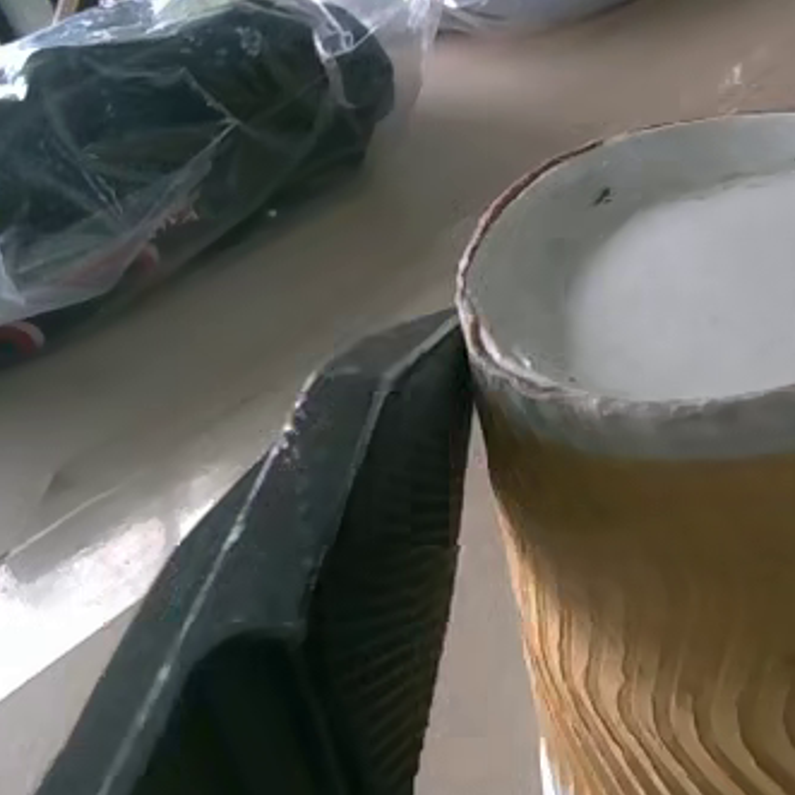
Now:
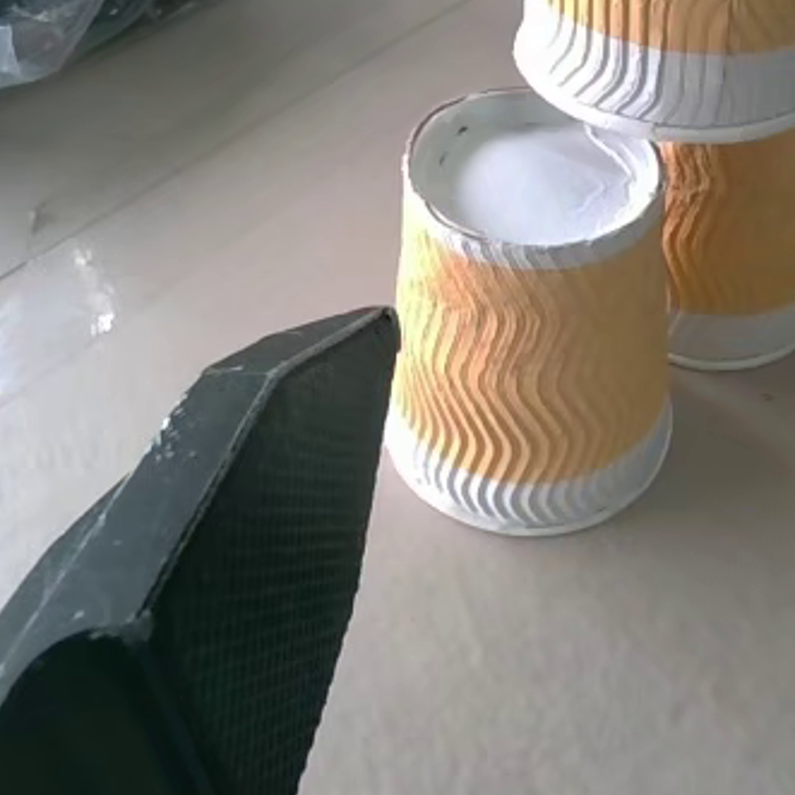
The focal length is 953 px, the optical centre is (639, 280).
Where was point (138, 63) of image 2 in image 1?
[244, 275]
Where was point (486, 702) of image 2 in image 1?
out of view
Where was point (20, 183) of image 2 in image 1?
[57, 437]
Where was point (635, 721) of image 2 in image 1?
out of view
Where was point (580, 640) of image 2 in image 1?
out of view
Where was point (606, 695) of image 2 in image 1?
out of view
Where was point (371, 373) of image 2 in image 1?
on the gripper
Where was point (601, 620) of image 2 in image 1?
out of view
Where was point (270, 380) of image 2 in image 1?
on the gripper
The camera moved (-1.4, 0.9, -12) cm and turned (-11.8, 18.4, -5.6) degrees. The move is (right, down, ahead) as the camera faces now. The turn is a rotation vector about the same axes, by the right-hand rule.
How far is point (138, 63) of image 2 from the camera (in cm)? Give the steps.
In image 1: (244, 275)
Lens distortion: small
With the camera's turn undone = (244, 275) rotated by (11.8, -18.4, 5.6) degrees = (-194, -17)
Shift in x = -194 − 138 = -332 px
Pixels from centre = -194 − 639 = -833 px
Depth = (focal length × move right − pixels from centre × move ahead) / shift = (953 × (-1.4) − (-833) × (-12)) / (-332) = (-1334.2 − 9996) / (-332) = -11330.2 / (-332) = 34.1 cm
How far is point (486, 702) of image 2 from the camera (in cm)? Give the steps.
In image 1: out of view, so can't triangulate
Depth by eye ≈ 19.3 cm
